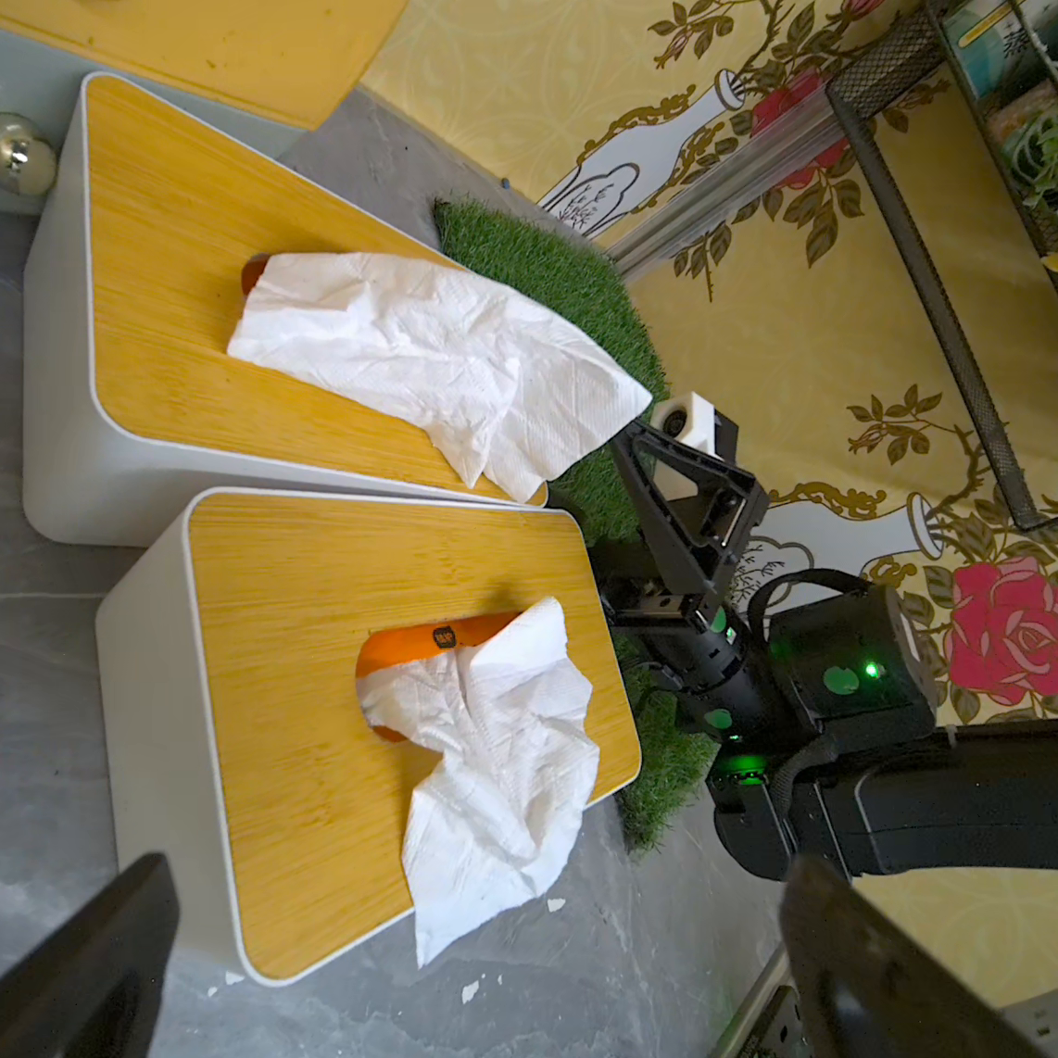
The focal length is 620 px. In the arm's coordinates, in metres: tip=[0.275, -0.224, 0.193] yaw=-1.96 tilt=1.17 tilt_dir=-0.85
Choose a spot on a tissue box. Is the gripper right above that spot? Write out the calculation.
Tissue box: pixel (258, 781)
Spot straight below the gripper: (70, 897)
Error right in the image ≈ 0.011 m
Error up in the image ≈ 0.026 m
Image right, in the arm's axes = (cos(yaw), sin(yaw)) = (cos(-1.96), sin(-1.96)) = (-0.379, -0.925)
Image up, in the arm's axes = (-sin(yaw), cos(yaw)) = (0.925, -0.379)
Move = error right · image right + error up · image up = 0.011 · (-0.379, -0.925) + 0.026 · (0.925, -0.379) = (0.020, -0.020) m
Goal = tip + move = (0.275, -0.224) + (0.020, -0.020) = (0.295, -0.244) m
Distance to move = √(0.020² + (-0.020)²) = 0.028 m
Lined up (within 0.02 m)? 0.028 ≥ 0.02, so no
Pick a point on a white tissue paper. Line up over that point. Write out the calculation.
White tissue paper: pixel (412, 337)
Spot straight below the gripper: (70, 897)
Error right in the image ≈ 0.023 m
Error up in the image ≈ 0.160 m
Image right, in the arm's axes = (cos(yaw), sin(yaw)) = (cos(-1.96), sin(-1.96)) = (-0.379, -0.925)
Image up, in the arm's axes = (-sin(yaw), cos(yaw)) = (0.925, -0.379)
Move = error right · image right + error up · image up = 0.023 · (-0.379, -0.925) + 0.160 · (0.925, -0.379) = (0.139, -0.082) m
Goal = tip + move = (0.275, -0.224) + (0.139, -0.082) = (0.414, -0.306) m
Distance to move = √(0.139² + (-0.082)²) = 0.161 m
Lined up to begin with (within 0.02 m)? 0.161 ≥ 0.02, so no
